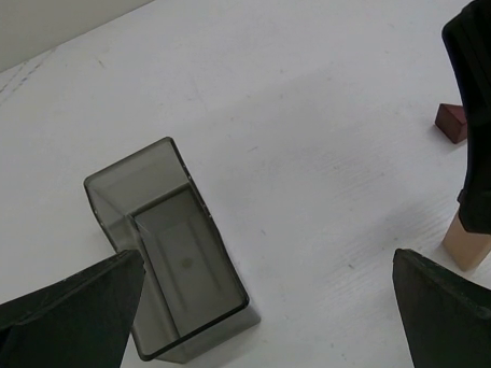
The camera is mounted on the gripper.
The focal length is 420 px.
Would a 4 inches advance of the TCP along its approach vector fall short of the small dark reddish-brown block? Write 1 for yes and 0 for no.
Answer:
1
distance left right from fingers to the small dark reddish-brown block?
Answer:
Right: 6.0 inches.
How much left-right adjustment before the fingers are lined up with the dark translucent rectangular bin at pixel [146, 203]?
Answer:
Left: 4.6 inches.
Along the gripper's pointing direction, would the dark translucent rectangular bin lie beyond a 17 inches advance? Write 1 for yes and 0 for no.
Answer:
0
